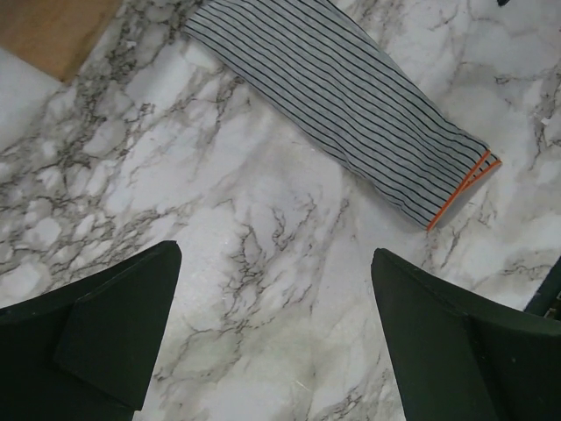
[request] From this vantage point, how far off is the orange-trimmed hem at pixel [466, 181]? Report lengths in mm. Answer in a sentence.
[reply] The distance between the lens and the orange-trimmed hem at pixel [466, 181] is 252mm.
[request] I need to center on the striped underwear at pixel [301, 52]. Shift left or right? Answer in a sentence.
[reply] Relative to the end effector, the striped underwear falls on the right.
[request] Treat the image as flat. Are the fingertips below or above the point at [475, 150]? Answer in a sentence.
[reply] In the image, the fingertips are below the point at [475, 150].
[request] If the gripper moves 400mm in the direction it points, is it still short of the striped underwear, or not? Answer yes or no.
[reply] No.
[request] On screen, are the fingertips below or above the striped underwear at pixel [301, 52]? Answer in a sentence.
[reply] In the shot, the fingertips are below the striped underwear at pixel [301, 52].
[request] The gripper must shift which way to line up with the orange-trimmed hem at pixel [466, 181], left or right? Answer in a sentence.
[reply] Compared with the jaws, the orange-trimmed hem at pixel [466, 181] is off to the right.
